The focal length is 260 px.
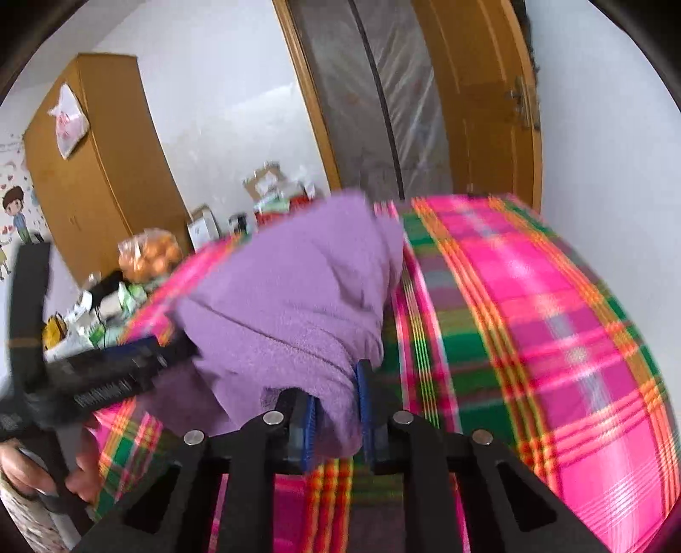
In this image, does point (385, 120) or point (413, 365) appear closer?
point (413, 365)

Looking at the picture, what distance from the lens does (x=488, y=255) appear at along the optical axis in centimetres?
28.8

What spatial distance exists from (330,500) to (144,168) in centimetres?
168.1

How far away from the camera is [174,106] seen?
1040 mm

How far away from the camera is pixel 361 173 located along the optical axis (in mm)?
1629

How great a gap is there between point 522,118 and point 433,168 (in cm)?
109.5

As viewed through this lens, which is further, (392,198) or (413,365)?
(392,198)

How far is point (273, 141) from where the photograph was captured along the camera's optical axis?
1.255 m

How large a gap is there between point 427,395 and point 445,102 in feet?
5.799

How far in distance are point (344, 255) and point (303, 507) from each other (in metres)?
0.179

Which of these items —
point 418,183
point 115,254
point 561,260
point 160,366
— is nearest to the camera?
point 160,366

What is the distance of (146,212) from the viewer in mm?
1093

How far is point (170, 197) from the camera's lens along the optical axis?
1296mm

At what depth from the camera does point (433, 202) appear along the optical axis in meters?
0.454

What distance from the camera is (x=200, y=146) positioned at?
123.6 cm

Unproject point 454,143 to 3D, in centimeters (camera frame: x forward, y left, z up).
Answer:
(130.7, -73.7, 98.0)

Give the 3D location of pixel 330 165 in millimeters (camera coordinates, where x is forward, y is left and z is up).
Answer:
(1346, 42, 760)
